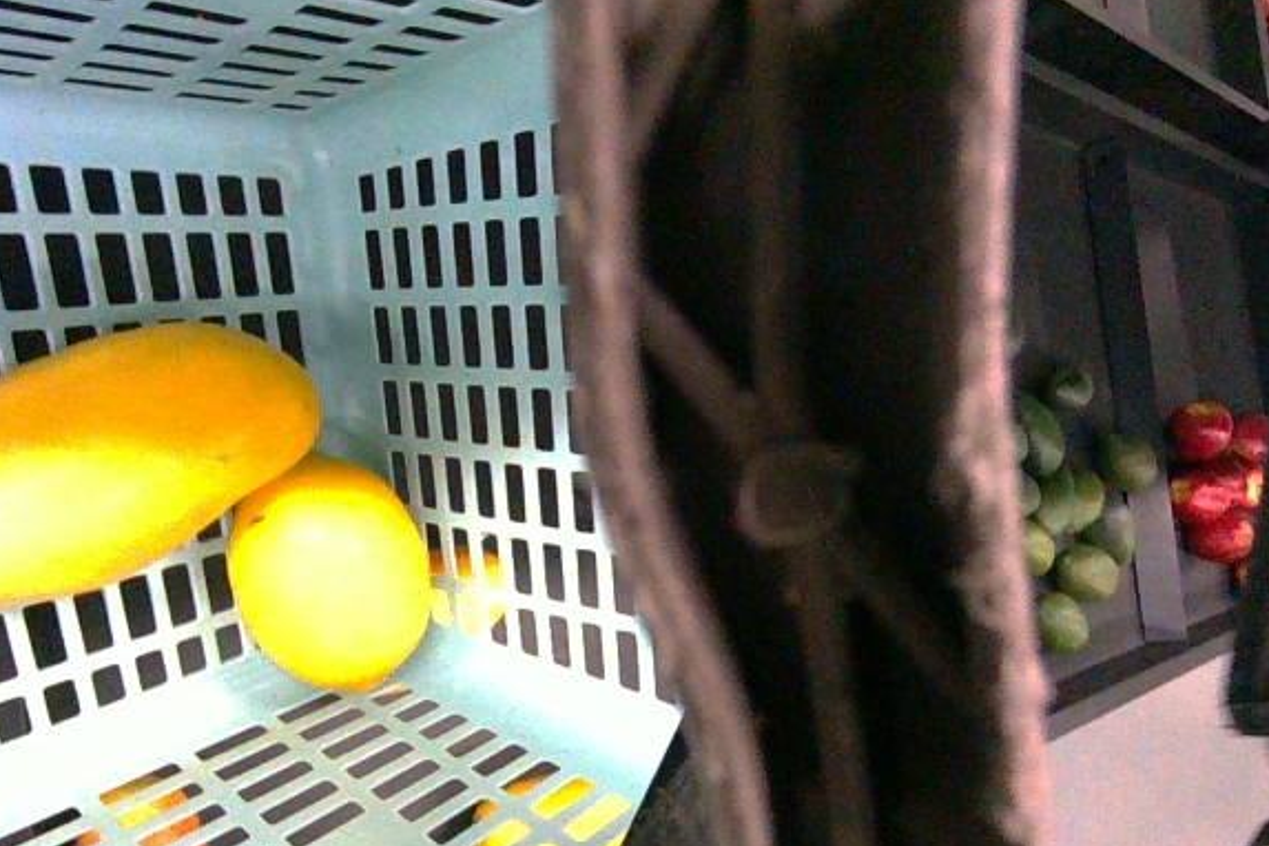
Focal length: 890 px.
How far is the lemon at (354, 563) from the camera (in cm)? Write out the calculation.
Physical size ≈ 6.6 cm
Edges: (249, 632), (414, 524)
Size in the image = √((414 − 249)² + (632 − 524)²) = 197 px
Depth = focal length × physical size / size in the image = 890 × 6.6 / 197 = 29.8 cm
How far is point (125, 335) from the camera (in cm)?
24.7
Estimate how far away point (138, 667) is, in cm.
30.6
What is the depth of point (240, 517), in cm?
29.5
